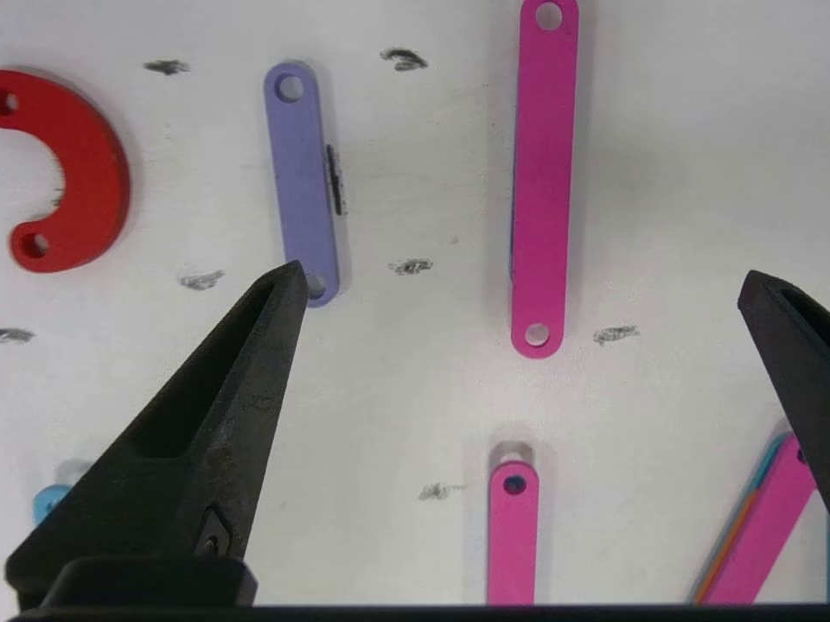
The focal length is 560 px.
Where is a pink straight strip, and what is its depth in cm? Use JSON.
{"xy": [547, 46], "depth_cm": 19.0}
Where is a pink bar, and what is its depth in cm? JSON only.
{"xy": [786, 489], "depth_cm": 23.0}
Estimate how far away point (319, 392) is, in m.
0.23
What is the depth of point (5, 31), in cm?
19.7
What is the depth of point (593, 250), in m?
0.22
